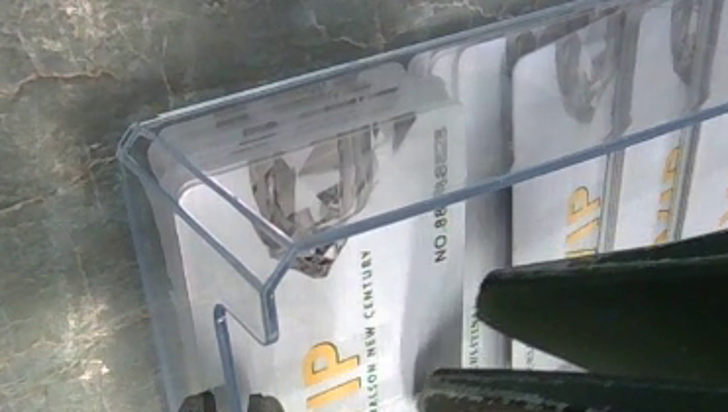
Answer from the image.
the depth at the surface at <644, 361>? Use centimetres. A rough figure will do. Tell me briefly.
The z-distance from the camera to the surface at <644, 361> is 17 cm.
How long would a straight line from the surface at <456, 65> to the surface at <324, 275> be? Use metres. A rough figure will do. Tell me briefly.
Going straight from the surface at <456, 65> to the surface at <324, 275> covers 0.05 m.
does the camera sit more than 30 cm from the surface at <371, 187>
No
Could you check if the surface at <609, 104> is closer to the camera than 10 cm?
No
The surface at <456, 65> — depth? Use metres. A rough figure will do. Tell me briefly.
The surface at <456, 65> is at a depth of 0.18 m.
